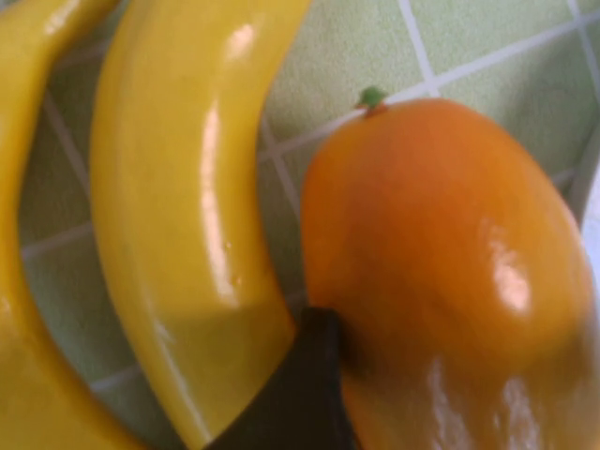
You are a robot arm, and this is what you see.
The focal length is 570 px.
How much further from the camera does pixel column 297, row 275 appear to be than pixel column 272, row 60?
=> 0.038 metres
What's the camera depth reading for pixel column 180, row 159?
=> 0.119 metres
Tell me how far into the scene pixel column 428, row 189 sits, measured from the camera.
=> 0.103 metres
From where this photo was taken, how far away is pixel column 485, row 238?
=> 0.098 metres
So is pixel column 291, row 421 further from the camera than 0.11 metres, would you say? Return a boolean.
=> false
